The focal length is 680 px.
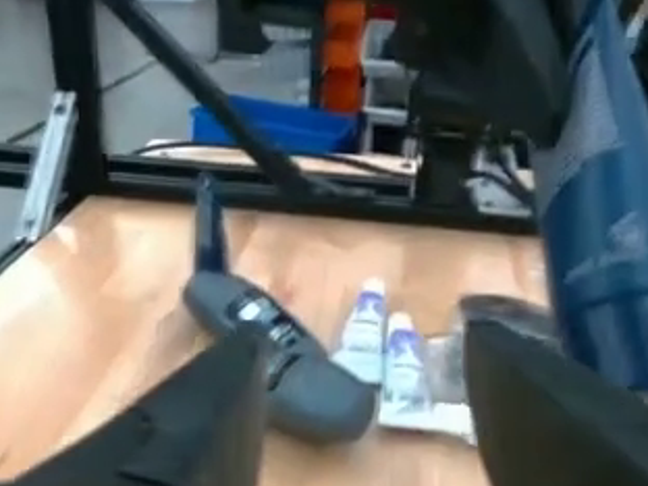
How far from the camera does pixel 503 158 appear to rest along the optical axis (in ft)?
2.282

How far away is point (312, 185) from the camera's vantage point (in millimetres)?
662

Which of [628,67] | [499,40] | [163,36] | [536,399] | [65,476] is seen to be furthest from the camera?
[163,36]

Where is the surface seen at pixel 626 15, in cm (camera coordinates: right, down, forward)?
(9.2, -7.0, 20.8)

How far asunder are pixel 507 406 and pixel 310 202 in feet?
1.893

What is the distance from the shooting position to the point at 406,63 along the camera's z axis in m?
0.222

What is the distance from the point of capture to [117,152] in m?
0.755

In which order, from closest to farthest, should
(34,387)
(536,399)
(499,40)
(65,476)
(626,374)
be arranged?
(65,476) < (536,399) < (626,374) < (499,40) < (34,387)

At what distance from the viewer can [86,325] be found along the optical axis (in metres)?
0.481

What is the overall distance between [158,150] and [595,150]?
2.312 feet

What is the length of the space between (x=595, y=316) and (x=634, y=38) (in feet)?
0.530

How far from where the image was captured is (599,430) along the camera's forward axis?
0.228 feet

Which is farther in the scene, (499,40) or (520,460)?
(499,40)

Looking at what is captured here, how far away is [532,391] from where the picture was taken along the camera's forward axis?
0.082 meters

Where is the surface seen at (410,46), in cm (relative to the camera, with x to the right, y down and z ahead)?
(2.8, -6.3, 21.8)

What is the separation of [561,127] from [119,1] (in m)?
0.536

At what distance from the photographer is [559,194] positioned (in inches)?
5.65

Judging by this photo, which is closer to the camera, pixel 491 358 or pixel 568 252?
pixel 491 358

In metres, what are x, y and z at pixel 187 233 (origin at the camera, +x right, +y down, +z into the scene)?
(-0.126, -0.009, 0.621)

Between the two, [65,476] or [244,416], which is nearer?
[65,476]

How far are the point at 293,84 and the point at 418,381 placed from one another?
2.971 meters

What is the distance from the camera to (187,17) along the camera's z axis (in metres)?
4.403

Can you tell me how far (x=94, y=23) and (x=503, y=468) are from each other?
2.064 ft
